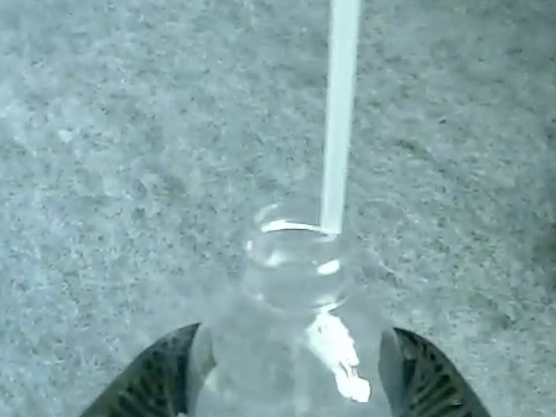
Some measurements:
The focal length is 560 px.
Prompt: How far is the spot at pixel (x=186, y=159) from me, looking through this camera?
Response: 22.5 centimetres from the camera.

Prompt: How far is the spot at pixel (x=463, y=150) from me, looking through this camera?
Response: 23.1 centimetres from the camera.

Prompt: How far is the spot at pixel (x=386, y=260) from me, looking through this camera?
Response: 20.5 centimetres from the camera.

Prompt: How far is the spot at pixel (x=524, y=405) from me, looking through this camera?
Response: 17.9 centimetres from the camera.

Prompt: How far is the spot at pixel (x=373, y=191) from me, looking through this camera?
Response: 22.0 centimetres from the camera.

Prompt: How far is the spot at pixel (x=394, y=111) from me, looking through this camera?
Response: 24.0 centimetres from the camera.

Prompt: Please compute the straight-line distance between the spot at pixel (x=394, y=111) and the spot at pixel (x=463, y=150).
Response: Close to 3.4 centimetres.

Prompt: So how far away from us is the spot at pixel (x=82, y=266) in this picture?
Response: Roughly 20.1 centimetres from the viewpoint.

